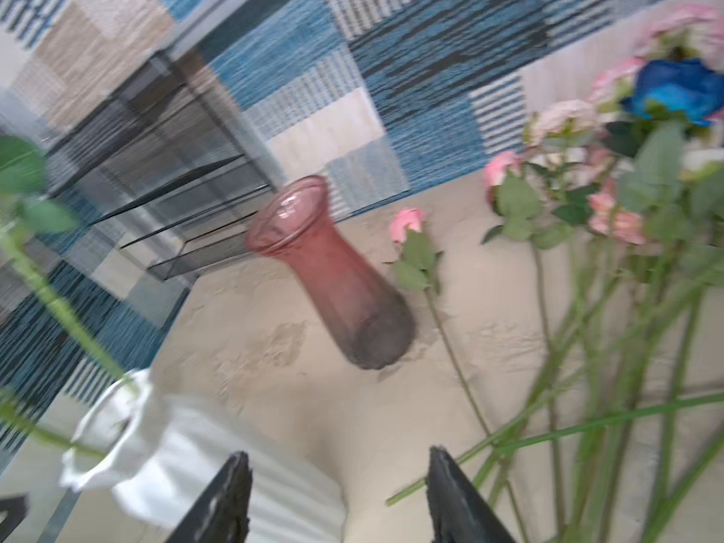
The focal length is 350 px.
Input: If the camera fired its flash, would the white vase catch less of that light than the pink rose at pixel <411, 219>?
Output: No.
Input: To make the pink rose at pixel <411, 219>'s bounding box enclose the white vase as well, do you extend it on the right or left side?
Output: Left.
Input: For a viewer looking at a mirror reflection of this photo, which item sits on the left-hand side, the pink rose at pixel <411, 219> or the white vase?
Output: The pink rose.
Input: Suppose a leash fixed at the camera lets a toy go as far as the pink rose at pixel <411, 219> at most. Could the toy get to the white vase?
Output: Yes.
Input: If you rotated this photo by 180 degrees, would the pink rose at pixel <411, 219> be the lower of the two, compared with the white vase?
Output: Yes.
